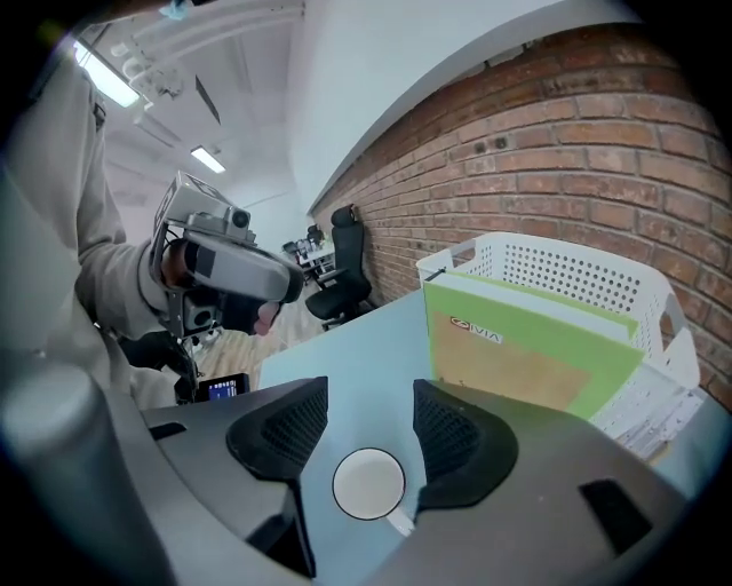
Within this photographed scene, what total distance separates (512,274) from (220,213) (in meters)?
0.515

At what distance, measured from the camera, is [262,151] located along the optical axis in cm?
265.1

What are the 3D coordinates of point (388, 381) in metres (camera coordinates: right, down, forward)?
(0.045, 0.175, 0.331)

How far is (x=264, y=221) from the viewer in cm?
342.0

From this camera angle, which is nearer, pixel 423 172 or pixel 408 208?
pixel 423 172

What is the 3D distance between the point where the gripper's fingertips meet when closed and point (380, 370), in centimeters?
28.2

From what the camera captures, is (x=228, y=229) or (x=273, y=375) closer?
(x=228, y=229)

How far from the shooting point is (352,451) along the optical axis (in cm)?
22.3

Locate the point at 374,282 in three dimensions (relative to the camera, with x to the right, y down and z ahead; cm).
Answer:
(8.1, -14.1, 169.8)

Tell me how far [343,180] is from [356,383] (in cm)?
159.6

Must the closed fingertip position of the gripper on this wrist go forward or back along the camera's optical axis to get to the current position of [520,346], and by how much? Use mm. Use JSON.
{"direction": "back", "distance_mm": 19}

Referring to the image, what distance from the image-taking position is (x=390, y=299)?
1.515m

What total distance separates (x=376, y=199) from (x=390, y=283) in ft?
2.090

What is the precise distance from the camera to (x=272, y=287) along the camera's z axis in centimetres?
9.8

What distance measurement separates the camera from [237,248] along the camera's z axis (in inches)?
3.82

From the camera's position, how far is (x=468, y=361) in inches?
5.30

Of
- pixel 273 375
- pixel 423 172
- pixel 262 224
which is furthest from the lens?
pixel 262 224

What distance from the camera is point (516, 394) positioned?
0.331ft

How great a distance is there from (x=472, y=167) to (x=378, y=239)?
87.6 centimetres

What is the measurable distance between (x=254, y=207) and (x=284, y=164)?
118.5 cm

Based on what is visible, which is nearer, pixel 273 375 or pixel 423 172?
pixel 273 375

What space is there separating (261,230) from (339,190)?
112.75 inches

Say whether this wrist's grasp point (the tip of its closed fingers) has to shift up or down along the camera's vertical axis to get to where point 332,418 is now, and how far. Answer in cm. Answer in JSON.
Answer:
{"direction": "down", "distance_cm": 17.9}

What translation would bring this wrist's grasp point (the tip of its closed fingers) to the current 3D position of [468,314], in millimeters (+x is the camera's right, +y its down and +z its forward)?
(82, -40, 10)

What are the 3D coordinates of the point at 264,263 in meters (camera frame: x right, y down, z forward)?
(-0.062, -0.020, 0.095)

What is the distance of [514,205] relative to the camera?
14.38 inches

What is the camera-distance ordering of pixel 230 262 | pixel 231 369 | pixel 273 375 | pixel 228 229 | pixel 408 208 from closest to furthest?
pixel 230 262 → pixel 228 229 → pixel 273 375 → pixel 408 208 → pixel 231 369
